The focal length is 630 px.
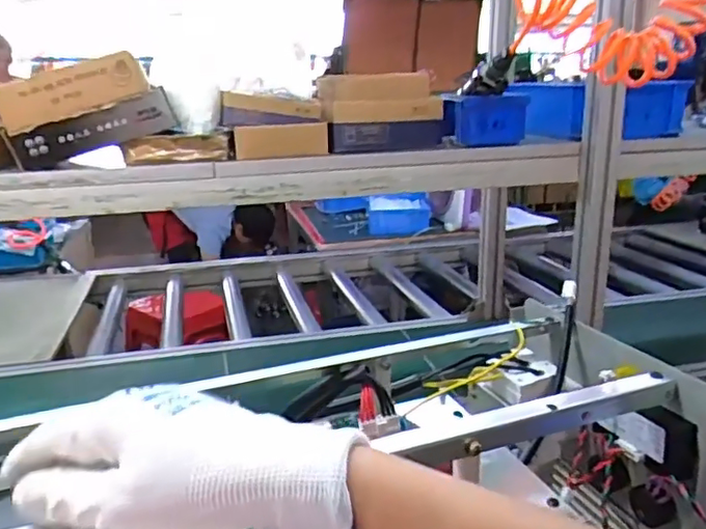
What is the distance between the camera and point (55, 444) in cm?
28.3

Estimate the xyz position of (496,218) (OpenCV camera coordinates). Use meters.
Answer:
(0.296, -0.095, 1.289)

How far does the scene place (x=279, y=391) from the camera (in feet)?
1.560

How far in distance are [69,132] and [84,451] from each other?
0.629m

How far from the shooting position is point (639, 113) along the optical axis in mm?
1019

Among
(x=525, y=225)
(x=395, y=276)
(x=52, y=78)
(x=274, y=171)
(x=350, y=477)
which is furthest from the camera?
(x=525, y=225)

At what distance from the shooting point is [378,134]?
91.8 centimetres

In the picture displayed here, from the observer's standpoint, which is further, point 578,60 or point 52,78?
point 578,60

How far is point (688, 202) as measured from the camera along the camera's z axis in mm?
2301

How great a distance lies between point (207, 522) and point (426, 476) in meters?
0.090

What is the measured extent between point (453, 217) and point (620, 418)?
166.5 centimetres

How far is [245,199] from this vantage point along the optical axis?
859mm

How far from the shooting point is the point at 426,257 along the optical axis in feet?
6.480

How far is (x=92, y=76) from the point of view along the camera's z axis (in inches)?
30.92

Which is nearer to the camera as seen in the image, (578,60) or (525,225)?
(578,60)

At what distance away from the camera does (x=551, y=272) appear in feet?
6.105

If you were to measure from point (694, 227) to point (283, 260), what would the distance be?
148.4 centimetres

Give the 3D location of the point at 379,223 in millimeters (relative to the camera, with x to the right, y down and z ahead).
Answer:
(86, -133, 2028)

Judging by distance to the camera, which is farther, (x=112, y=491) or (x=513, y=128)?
(x=513, y=128)

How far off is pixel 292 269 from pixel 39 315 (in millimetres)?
731

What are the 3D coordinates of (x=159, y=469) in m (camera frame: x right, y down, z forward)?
(-0.077, 0.082, 0.250)

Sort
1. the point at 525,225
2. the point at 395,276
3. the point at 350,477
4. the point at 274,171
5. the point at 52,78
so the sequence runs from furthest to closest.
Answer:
the point at 525,225 → the point at 395,276 → the point at 274,171 → the point at 52,78 → the point at 350,477

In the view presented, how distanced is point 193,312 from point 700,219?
6.027 feet
